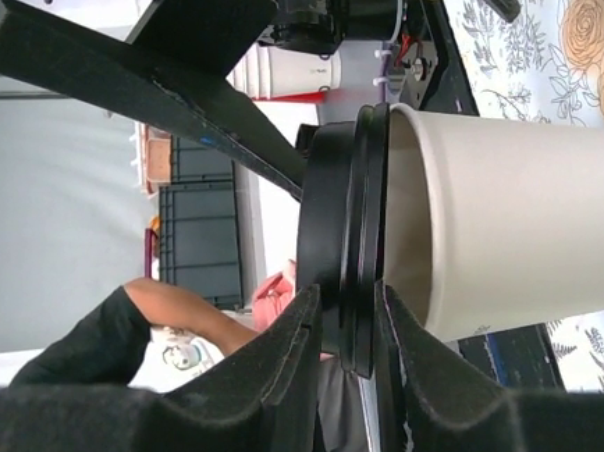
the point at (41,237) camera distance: 2.6 metres
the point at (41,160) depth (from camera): 2.7 metres
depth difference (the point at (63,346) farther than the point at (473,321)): 1.0 metres
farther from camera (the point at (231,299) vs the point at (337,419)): The point at (231,299)
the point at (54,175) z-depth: 2.7 metres
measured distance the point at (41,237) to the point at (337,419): 2.0 metres
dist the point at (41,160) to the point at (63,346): 1.8 metres
